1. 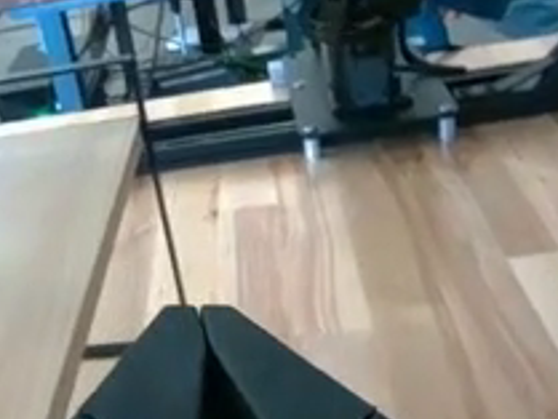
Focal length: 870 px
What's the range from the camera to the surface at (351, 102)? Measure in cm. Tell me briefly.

73.9 cm or so.

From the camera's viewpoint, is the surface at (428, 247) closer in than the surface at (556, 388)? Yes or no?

No

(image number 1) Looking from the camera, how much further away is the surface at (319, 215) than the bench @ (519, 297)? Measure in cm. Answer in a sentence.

The surface at (319, 215) sits 11.9 cm further back.

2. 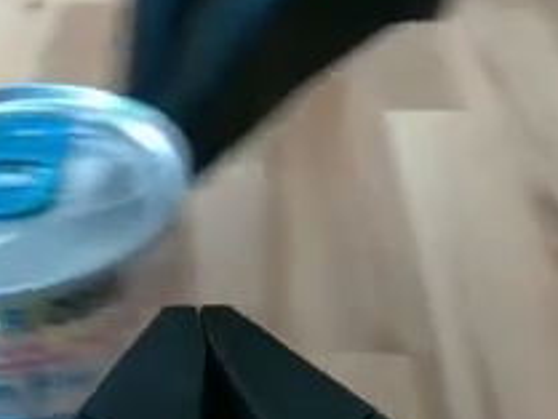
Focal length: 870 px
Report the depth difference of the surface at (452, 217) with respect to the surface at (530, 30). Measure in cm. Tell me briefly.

About -12.4 cm.

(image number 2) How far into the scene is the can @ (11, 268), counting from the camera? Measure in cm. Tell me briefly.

Around 12.8 cm.

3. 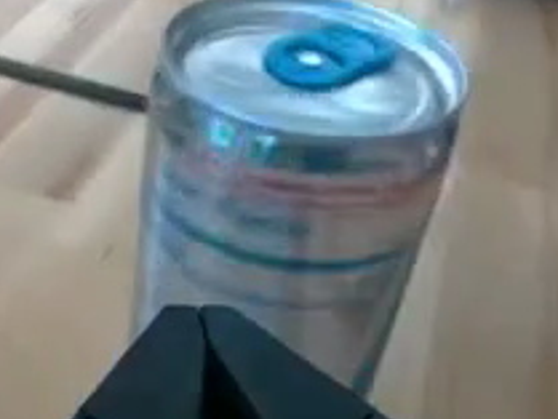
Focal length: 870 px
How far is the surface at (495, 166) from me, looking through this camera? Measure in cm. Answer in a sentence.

It's roughly 38.9 cm from the lens.

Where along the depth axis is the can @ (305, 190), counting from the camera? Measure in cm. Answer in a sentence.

The can @ (305, 190) sits about 13.3 cm away.

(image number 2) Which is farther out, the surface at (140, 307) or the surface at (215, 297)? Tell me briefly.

the surface at (215, 297)

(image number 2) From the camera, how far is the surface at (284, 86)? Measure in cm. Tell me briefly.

About 17.0 cm.

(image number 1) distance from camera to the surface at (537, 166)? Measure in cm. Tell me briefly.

66.1 cm from the camera.

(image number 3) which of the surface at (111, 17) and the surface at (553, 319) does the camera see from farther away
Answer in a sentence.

The surface at (111, 17) is deeper.

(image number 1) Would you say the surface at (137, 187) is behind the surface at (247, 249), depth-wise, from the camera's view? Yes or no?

Yes

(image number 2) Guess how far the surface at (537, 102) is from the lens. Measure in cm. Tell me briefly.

Approximately 40.3 cm.

